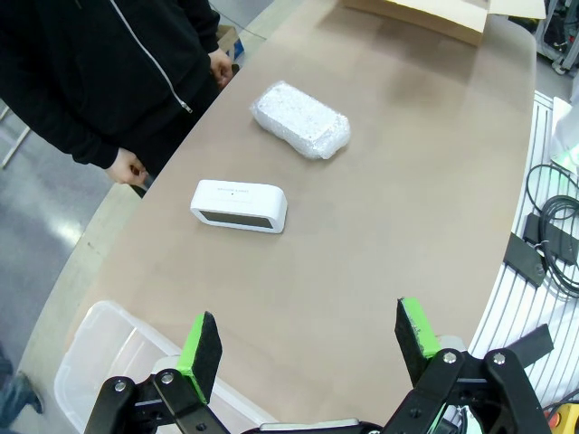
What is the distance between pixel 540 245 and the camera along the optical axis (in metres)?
0.53

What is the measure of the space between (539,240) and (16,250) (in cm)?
268.8

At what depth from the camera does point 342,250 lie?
476 mm

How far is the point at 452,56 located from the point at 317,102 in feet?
1.13

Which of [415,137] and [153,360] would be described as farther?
[415,137]

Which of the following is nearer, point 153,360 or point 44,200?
point 153,360

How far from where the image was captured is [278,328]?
1.478 feet

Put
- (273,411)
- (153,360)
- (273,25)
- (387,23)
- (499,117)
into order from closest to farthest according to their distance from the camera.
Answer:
(273,411) → (153,360) → (499,117) → (387,23) → (273,25)

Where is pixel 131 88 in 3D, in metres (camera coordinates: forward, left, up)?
(0.565, 0.313, 0.265)

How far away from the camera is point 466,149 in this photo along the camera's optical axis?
1.634 feet

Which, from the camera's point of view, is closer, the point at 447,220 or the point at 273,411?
the point at 273,411

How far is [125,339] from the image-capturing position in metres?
0.47

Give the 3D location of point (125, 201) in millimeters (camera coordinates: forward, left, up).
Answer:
(1674, 911, 110)

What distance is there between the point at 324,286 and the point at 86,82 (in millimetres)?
565

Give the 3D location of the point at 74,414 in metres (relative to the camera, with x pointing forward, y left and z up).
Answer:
(0.352, 0.320, -0.291)

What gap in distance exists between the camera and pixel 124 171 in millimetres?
686

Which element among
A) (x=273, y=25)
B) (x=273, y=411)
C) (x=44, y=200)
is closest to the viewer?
(x=273, y=411)

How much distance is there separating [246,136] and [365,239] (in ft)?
0.92

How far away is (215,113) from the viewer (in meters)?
0.61

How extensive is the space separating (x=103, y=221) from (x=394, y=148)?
1.67 meters

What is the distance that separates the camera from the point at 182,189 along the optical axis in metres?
0.56

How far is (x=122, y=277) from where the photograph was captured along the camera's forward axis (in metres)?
0.52

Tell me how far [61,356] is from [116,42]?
1690 mm
